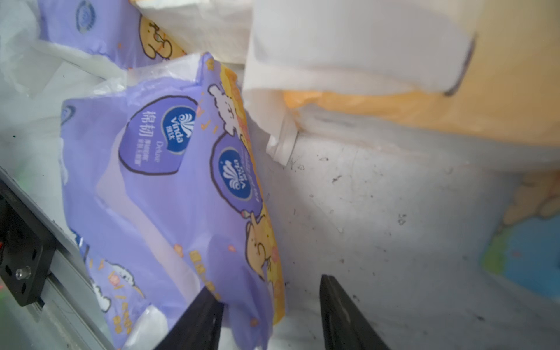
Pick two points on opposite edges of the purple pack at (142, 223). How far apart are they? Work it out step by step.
Actual span ≈ 9.3 cm
Edge pixels: (76, 240), (261, 195)
Apparent span = √((261 - 76)² + (240 - 195)²) = 190 px
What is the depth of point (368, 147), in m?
0.103
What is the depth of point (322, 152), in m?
0.112
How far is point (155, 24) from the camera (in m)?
0.118
